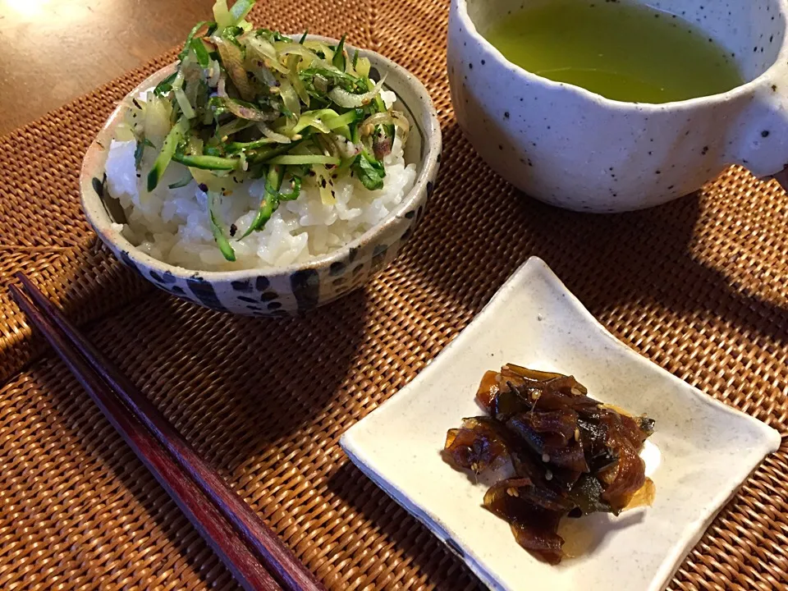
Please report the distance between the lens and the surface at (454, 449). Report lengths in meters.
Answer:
About 0.288 meters.
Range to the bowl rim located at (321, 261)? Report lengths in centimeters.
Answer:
About 27.1 centimeters.
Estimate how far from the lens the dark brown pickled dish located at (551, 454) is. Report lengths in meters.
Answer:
About 0.277 meters.
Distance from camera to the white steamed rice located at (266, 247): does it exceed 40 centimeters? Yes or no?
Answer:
No.
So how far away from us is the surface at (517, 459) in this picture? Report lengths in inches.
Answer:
About 11.1 inches.
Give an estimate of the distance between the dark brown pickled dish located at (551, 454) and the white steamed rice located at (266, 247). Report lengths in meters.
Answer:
About 0.107 meters.
